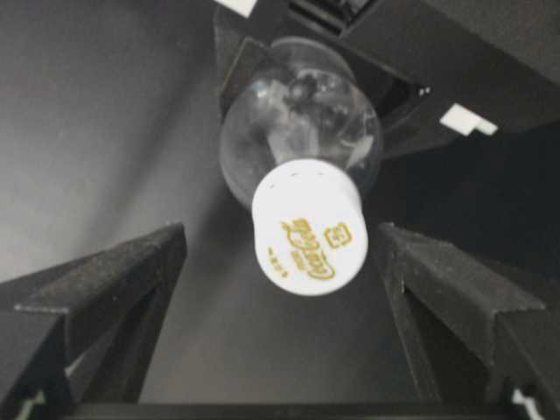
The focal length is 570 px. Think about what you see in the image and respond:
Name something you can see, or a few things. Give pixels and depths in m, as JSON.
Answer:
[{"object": "white cap", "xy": [311, 237], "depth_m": 0.145}]

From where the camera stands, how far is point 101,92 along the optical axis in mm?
320

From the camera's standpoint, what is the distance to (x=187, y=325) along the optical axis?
37.5 centimetres

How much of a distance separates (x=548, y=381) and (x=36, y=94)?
0.316 metres

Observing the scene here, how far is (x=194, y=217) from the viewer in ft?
1.137

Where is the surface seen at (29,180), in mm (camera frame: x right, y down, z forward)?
(-149, -23, 342)

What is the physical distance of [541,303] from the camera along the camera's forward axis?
0.293 feet

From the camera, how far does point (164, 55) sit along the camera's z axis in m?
0.311

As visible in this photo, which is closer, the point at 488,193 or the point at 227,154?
the point at 227,154

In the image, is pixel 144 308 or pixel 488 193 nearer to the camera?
pixel 144 308

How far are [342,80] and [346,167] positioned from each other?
0.118 ft

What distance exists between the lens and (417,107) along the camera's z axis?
0.751 feet

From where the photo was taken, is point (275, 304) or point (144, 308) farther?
point (275, 304)

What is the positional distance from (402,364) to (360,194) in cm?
20.1

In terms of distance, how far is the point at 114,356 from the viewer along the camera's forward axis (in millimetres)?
123

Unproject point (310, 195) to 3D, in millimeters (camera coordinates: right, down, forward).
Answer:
(8, -6, 142)

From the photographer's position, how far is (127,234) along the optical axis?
13.88 inches
